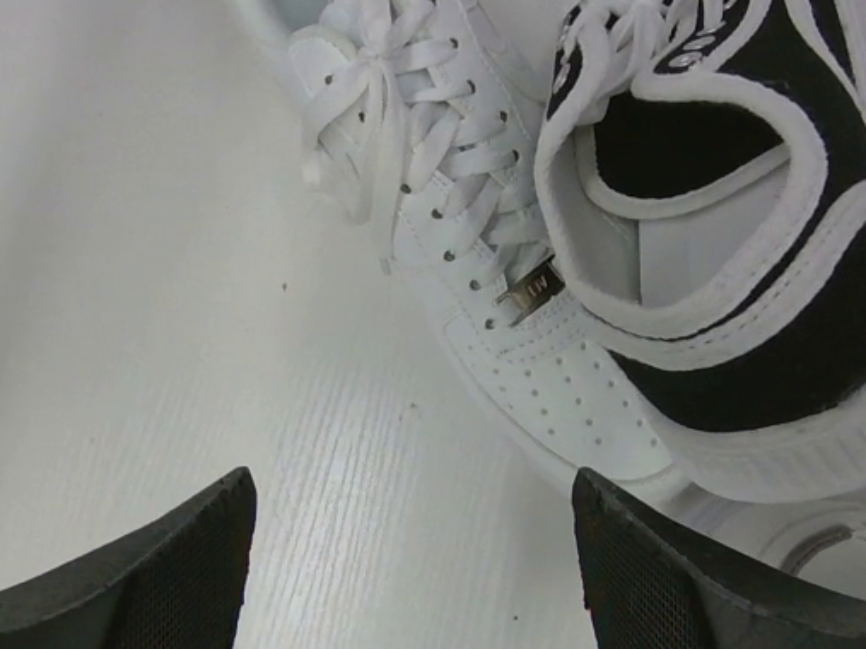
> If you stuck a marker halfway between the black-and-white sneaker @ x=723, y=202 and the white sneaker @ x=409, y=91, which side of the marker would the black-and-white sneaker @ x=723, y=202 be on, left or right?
Right.
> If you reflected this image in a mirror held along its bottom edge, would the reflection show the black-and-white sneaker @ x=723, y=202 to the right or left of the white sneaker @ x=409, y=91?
Right.
